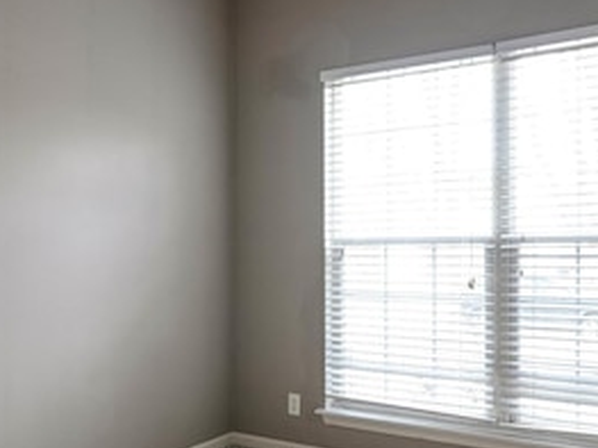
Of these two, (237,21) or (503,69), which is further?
(237,21)

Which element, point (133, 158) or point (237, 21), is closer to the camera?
point (133, 158)

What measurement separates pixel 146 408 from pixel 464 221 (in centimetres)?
193

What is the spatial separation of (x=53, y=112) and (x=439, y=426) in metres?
2.42

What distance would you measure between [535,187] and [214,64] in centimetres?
201

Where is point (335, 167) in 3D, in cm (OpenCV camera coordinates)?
(21, -32, 366)

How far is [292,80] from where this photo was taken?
381 centimetres

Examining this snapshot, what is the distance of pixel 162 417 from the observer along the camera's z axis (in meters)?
3.44

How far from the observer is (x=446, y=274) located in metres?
3.28

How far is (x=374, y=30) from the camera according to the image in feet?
11.7

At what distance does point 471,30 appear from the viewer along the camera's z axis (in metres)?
3.26

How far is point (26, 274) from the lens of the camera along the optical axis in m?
2.75

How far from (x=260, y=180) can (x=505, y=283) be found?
5.21 ft

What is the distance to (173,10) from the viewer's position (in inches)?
143

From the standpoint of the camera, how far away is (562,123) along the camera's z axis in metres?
2.99

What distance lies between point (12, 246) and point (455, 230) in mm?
2100

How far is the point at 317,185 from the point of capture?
3.69m

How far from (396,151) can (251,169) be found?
955mm

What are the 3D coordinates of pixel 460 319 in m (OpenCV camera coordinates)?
(0.82, 0.49, 3.23)

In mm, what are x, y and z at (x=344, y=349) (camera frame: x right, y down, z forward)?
(257, 715, 3577)
